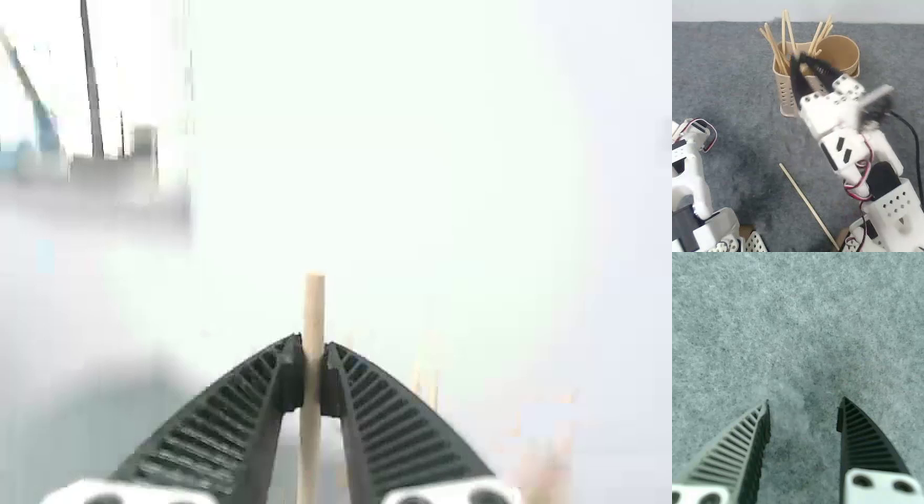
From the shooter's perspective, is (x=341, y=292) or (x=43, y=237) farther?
(x=43, y=237)

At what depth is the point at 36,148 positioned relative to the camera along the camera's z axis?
2.668 feet

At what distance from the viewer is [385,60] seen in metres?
0.470

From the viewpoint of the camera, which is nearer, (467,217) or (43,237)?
(467,217)

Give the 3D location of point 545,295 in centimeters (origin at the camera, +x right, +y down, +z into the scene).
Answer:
(17.7, 3.8, 42.2)

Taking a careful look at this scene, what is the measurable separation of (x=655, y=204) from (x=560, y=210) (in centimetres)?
6.8

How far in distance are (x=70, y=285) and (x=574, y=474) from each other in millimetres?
782

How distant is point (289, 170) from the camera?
0.547m

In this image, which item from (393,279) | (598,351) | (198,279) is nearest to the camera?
(598,351)

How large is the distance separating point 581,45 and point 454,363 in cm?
30.3

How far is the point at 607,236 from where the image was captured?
39.2 cm

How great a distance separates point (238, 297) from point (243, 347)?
65 millimetres

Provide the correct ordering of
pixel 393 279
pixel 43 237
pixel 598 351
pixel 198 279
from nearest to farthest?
pixel 598 351
pixel 393 279
pixel 198 279
pixel 43 237

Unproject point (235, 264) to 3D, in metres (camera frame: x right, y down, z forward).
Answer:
(-0.143, 0.016, 0.608)

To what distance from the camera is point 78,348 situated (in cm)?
81.5

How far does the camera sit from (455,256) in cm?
46.0

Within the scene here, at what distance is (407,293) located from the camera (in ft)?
1.609

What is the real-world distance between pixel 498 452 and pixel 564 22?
0.389 metres

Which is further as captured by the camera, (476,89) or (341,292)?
(341,292)

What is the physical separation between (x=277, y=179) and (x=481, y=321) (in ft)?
0.919

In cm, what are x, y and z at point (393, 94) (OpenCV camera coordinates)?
(4.7, -15.8, 47.1)

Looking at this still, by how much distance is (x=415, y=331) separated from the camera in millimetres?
491

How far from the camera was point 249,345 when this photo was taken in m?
0.610
